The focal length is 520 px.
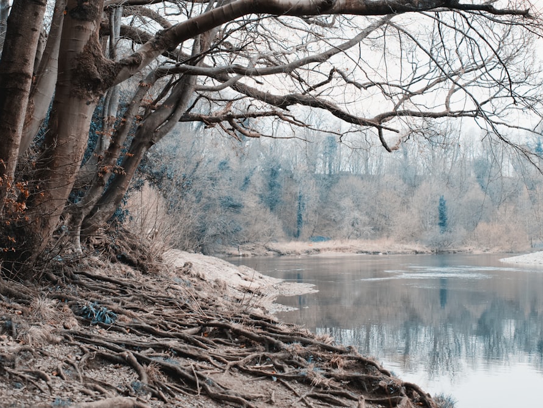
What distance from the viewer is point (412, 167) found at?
57556 mm

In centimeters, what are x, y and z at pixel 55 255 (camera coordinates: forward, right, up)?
(624, -262, -63)

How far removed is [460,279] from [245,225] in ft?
71.8

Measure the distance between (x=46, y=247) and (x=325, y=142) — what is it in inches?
2009

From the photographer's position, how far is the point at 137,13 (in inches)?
351

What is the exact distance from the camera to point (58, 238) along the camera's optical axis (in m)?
6.77

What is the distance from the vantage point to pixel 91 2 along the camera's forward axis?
5350 millimetres

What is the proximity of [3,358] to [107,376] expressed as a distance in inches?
30.7

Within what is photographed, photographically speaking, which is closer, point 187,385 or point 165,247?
point 187,385

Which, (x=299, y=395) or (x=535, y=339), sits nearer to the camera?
(x=299, y=395)

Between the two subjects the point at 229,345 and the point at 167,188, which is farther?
the point at 167,188

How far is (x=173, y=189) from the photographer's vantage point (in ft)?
45.7

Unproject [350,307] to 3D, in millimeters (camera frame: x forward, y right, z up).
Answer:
(12820, 1953, -2575)

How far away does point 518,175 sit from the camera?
6.65 m

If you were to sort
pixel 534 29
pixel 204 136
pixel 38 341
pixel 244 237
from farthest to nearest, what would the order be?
pixel 244 237, pixel 204 136, pixel 534 29, pixel 38 341

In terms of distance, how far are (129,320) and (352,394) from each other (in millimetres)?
2559

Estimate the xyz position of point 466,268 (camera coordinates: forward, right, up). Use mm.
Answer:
(24810, 9325, -3099)

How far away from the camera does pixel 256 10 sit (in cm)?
551

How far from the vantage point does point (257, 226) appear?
41.3 meters

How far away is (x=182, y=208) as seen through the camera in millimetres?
14239

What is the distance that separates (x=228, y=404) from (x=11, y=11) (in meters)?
3.99

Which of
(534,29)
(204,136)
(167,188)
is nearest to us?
(534,29)

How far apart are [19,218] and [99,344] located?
5.40ft
